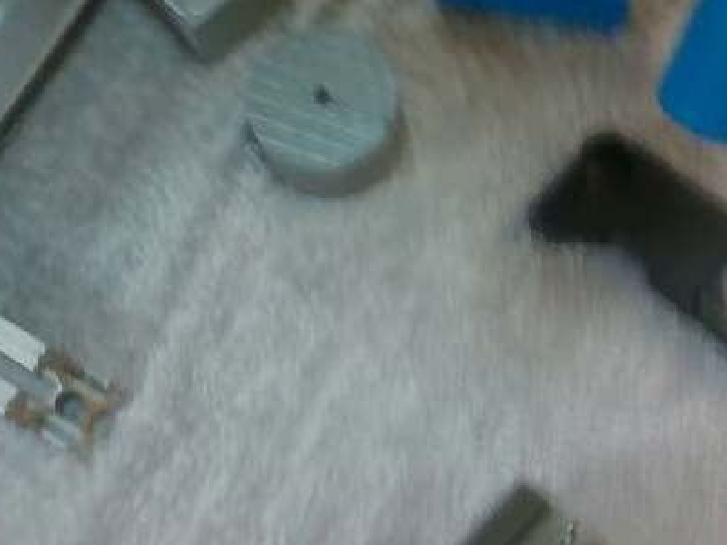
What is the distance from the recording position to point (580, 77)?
1.226 ft

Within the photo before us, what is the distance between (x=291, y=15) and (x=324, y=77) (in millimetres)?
48

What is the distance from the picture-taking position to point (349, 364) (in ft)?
1.172

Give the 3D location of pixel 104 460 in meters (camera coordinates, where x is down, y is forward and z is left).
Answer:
(0.060, 0.356, 0.083)

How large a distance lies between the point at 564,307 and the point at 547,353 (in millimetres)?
16

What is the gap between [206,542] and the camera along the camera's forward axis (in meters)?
0.347

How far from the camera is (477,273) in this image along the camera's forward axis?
36.1 cm

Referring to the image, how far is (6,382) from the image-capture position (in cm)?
34.3

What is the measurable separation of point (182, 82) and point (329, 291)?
0.303 ft

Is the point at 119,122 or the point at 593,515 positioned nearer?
the point at 593,515

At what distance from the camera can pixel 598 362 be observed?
0.350 metres

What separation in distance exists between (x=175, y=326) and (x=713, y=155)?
0.185m

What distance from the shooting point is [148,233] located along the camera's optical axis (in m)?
0.375

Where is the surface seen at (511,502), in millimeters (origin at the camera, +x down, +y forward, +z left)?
(67, 320, -43)

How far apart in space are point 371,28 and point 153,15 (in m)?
0.078

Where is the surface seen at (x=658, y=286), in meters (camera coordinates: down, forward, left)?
(0.004, 0.345, -0.092)

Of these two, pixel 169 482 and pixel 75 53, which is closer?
pixel 169 482

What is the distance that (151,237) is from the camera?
0.374m

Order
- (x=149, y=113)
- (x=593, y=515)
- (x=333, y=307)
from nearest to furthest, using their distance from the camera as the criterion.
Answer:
(x=593, y=515) → (x=333, y=307) → (x=149, y=113)

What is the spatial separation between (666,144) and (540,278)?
0.062m

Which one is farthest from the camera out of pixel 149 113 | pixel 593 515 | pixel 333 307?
pixel 149 113

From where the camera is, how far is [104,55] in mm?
393

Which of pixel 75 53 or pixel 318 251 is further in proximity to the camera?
pixel 75 53
